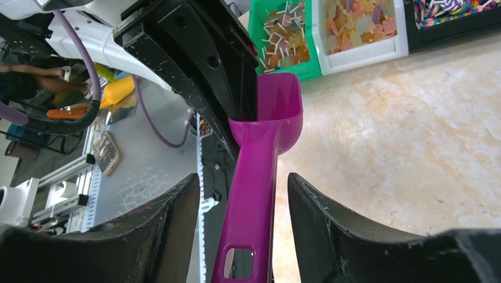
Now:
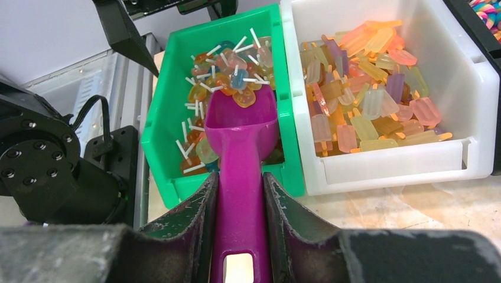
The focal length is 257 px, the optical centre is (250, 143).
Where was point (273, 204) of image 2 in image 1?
on the gripper
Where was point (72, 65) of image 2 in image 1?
hidden
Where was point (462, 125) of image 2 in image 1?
[395, 30]
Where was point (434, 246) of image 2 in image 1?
on the gripper
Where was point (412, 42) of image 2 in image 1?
out of view
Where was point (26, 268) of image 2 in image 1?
on the gripper
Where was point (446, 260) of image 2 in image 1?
on the gripper
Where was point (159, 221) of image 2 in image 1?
on the gripper
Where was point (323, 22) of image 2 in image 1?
out of view
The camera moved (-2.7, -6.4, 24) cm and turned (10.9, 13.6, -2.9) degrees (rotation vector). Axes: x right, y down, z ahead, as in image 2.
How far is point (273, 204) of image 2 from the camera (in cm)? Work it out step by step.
In image 1: it moves with the camera, so can't triangulate
Depth ≈ 10.1 cm
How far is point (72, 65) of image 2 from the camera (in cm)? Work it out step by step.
In image 1: hidden, so can't triangulate
Depth ≈ 45.8 cm
